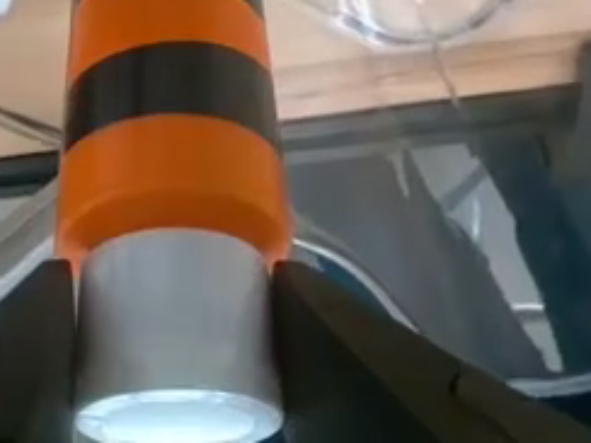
Is the spot at (521, 61) farther from the camera than the spot at (282, 252), or is it the other way around? Answer in a sentence.
Of the spot at (521, 61) and the spot at (282, 252), the more distant from the viewpoint is the spot at (521, 61).
Estimate the distance between the camera and the spot at (39, 83). Answer in a sentence.
The distance between the lens and the spot at (39, 83) is 24.0 centimetres.
Tell me how far into the scene the spot at (187, 6) sits, measured from the camera. Answer in a sentence.
The distance from the camera to the spot at (187, 6) is 11.7 centimetres.
Distance from camera: which is greater, the spot at (272, 117) or the spot at (32, 206)? Answer in a sentence.
Between the spot at (272, 117) and the spot at (32, 206), the object deeper in the scene is the spot at (32, 206).
